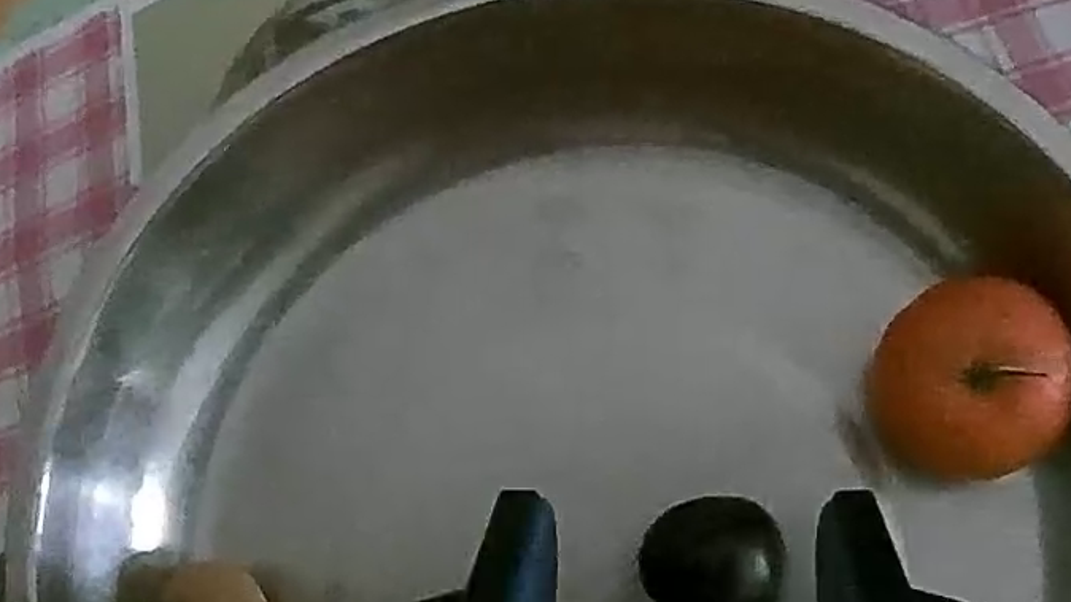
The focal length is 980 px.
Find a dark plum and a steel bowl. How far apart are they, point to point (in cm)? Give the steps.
Dark plum: at (712, 566), depth ≈ 15.8 cm
Steel bowl: at (159, 324), depth ≈ 18.1 cm
Offset across the image ≈ 11.9 cm
Depth offset = 18.1 - 15.8 = 2.3 cm
Distance = √(offset across the image² + depth offset²) = √(11.9² + 2.3²) = 12.1 cm
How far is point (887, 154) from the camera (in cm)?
18.7
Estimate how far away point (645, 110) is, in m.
0.198
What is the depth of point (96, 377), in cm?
17.1
